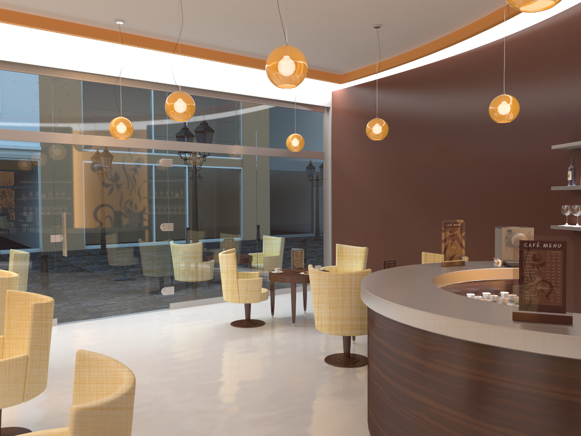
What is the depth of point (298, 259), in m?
7.202
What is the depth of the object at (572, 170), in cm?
536.2
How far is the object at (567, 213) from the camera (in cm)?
545.4
